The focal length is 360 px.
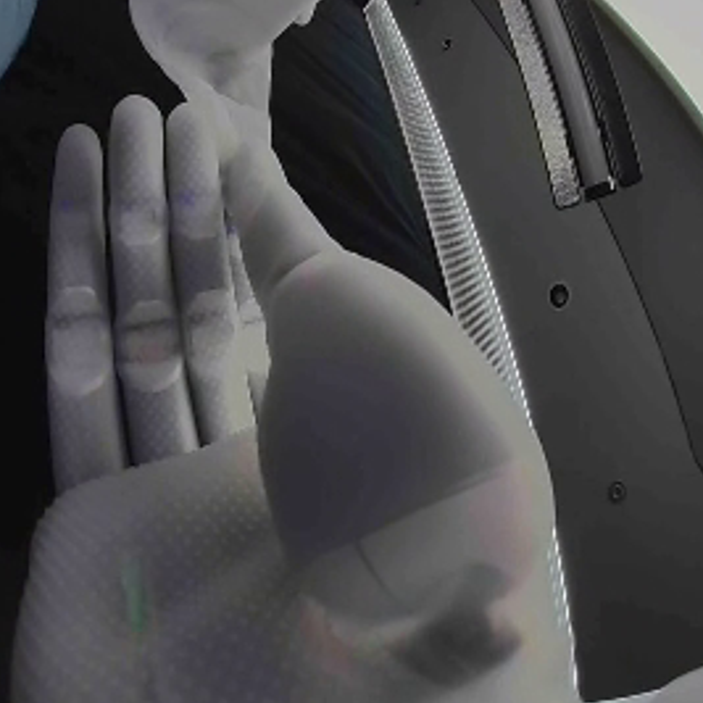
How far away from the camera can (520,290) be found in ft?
4.786

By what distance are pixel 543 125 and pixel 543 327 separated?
43.02 inches

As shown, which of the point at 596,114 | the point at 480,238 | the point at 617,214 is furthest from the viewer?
the point at 480,238

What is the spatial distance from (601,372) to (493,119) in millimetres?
1080

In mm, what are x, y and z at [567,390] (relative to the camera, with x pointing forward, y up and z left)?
(1301, -162, -868)

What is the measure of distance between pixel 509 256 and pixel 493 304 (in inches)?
7.34

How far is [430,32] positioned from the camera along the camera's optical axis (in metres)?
1.783

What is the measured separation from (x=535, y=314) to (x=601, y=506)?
68.6 cm

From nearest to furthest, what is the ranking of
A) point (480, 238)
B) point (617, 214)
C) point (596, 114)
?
point (596, 114), point (617, 214), point (480, 238)

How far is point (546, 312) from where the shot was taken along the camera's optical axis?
4.511 ft

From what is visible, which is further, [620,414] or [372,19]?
[372,19]

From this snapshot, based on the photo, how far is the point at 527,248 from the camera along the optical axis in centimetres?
142.9

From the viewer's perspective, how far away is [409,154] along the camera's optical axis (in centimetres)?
183.0

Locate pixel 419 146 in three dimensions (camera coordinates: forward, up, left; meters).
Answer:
(1.804, 0.905, -0.401)

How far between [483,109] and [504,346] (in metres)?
0.969

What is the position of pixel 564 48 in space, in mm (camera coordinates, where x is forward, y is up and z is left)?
(389, 340, -334)

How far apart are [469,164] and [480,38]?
630 millimetres

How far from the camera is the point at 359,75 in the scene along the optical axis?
1.714m

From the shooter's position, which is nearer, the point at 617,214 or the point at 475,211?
the point at 617,214

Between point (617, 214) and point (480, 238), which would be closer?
point (617, 214)

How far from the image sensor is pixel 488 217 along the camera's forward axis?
1563mm

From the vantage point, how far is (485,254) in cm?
157.0

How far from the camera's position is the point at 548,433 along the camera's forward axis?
134.3 centimetres
